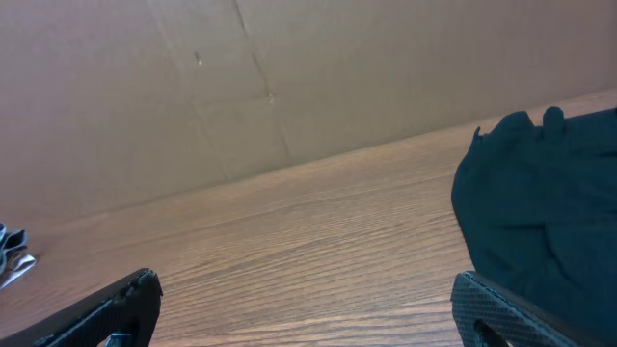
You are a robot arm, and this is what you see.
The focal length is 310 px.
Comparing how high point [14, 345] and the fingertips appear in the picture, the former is lower.
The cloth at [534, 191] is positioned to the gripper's right.
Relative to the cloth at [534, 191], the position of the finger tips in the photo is lower.
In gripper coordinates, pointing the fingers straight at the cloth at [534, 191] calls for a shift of 26.5cm right and 9.9cm down.
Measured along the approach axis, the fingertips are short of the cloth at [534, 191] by 25.0cm.
